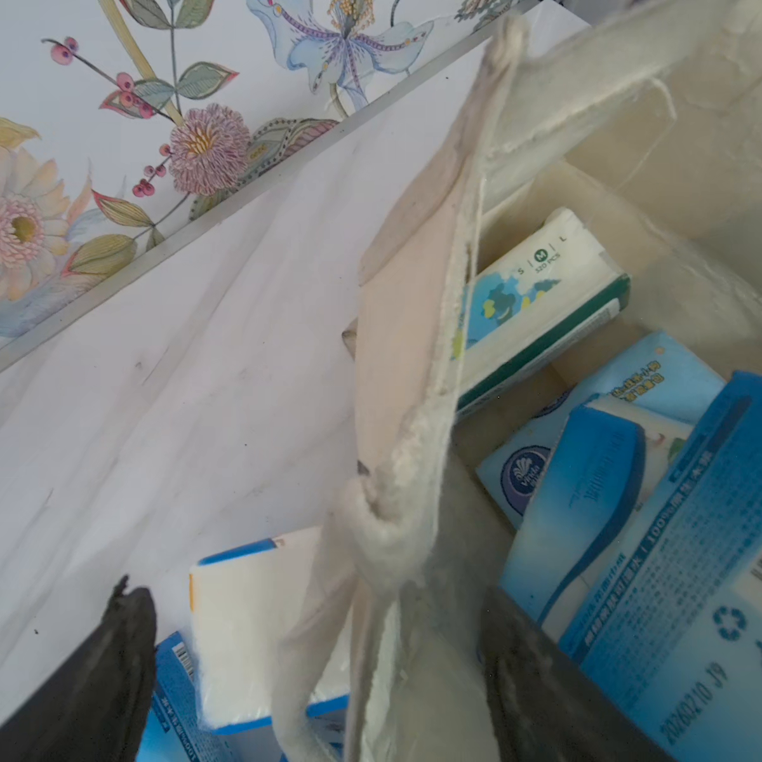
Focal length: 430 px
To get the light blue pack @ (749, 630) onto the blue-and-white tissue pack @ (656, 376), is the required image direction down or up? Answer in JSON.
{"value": "up"}
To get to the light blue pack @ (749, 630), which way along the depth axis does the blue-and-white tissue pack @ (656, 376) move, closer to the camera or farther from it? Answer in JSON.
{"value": "closer"}
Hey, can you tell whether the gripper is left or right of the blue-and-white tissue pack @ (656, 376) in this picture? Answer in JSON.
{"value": "left"}
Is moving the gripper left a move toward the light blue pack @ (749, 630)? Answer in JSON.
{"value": false}
